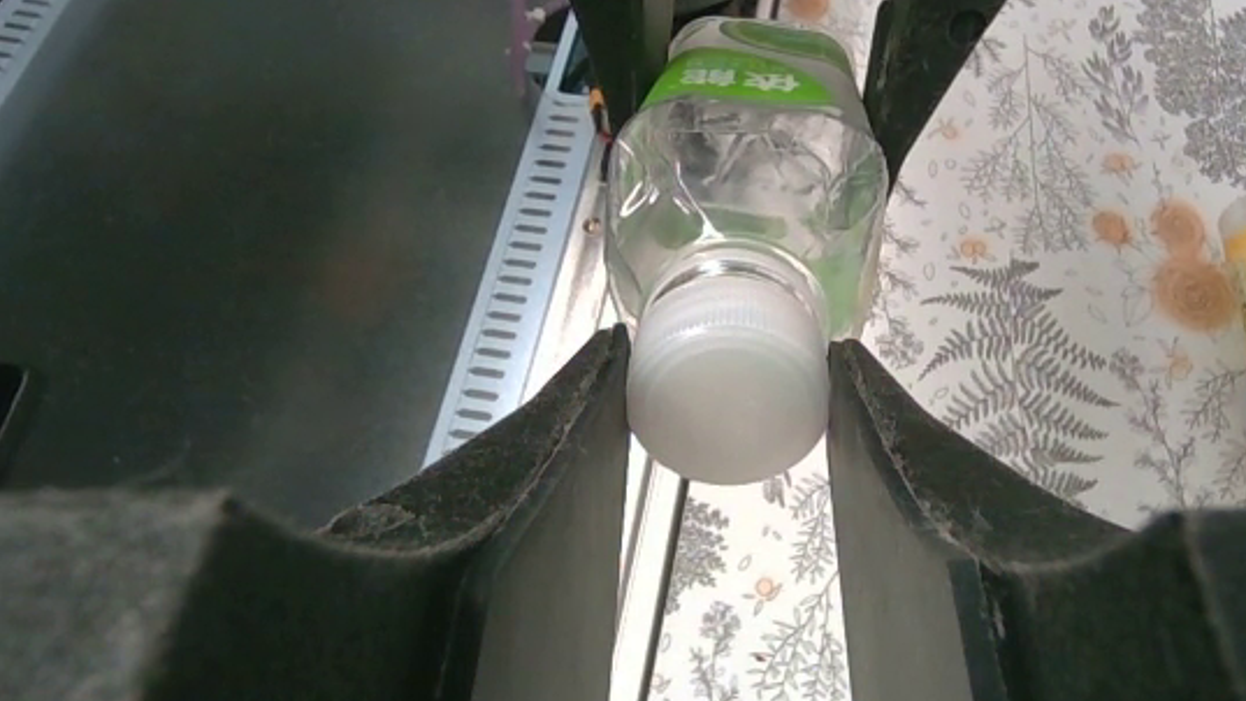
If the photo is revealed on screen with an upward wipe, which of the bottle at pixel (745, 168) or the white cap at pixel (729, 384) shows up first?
the white cap
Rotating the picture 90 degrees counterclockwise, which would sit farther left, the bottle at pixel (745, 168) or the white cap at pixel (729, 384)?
the bottle
